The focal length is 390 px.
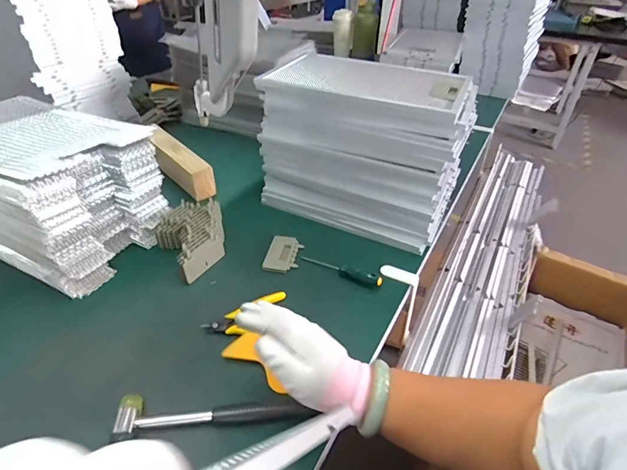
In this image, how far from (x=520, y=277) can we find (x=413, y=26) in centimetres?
99.9

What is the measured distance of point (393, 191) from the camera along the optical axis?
2.148 feet

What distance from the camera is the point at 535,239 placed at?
3.367 feet

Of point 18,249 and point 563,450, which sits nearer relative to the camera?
point 563,450

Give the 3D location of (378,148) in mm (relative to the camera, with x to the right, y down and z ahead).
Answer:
(105, -140, 633)

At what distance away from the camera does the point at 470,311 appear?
805 mm

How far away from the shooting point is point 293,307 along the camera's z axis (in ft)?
1.976

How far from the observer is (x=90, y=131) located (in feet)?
2.094

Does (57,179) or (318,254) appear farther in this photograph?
(318,254)

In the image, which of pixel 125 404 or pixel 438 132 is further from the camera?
pixel 438 132

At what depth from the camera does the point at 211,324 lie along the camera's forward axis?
557mm

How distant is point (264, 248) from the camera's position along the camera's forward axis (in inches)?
27.38

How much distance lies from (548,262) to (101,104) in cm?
119.0

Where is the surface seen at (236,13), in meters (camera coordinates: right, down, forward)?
(-0.061, -0.178, 0.314)

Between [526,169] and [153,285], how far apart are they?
1.170 m

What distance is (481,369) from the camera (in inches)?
28.01

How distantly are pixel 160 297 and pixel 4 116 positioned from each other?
0.434 m

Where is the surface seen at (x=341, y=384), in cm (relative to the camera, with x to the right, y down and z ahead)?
(2.7, 14.1, 37.5)

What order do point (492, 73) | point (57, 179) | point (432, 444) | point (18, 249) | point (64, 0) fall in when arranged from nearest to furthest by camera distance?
point (432, 444), point (57, 179), point (18, 249), point (64, 0), point (492, 73)

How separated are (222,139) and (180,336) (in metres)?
0.661

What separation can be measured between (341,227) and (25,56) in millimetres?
767

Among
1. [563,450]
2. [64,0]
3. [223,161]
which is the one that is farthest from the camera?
[223,161]

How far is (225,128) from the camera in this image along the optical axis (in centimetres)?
106.7
